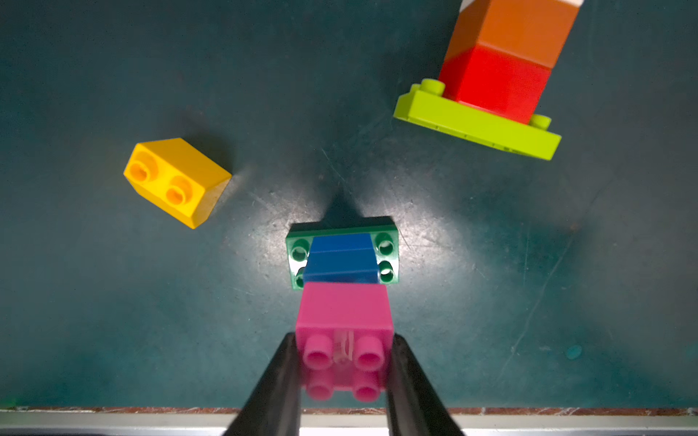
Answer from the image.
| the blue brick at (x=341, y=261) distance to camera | 11 centimetres. |
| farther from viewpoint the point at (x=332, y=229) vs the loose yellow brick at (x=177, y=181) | The point at (x=332, y=229). |
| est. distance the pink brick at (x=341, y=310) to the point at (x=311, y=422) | 17 centimetres. |
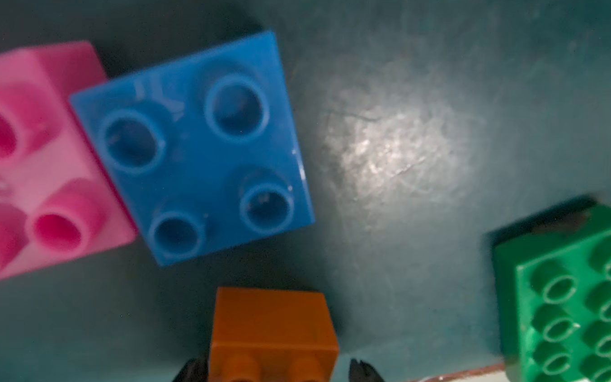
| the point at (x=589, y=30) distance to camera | 7 centimetres. |
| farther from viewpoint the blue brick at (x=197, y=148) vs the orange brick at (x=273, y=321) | The orange brick. |
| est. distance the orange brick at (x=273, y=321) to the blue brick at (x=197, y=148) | 5 centimetres. |
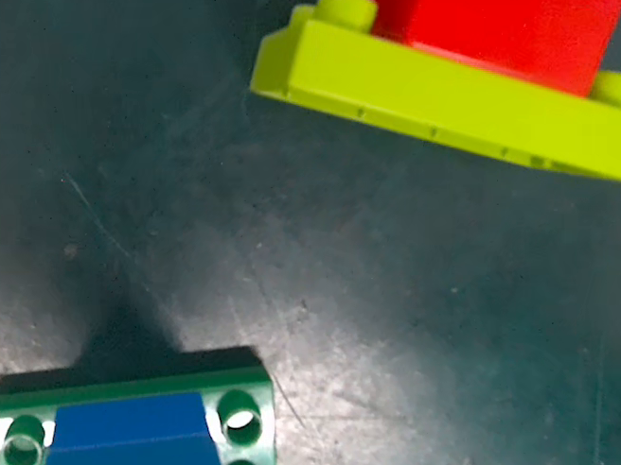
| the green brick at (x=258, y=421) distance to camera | 13 centimetres. |
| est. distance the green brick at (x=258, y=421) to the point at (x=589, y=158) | 7 centimetres. |
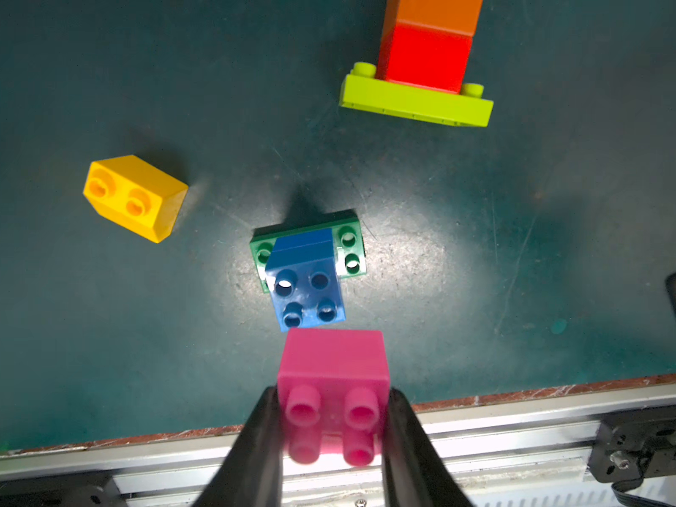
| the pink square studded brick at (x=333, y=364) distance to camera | 8 centimetres. |
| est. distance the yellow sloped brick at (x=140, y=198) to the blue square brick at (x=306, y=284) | 9 centimetres. |
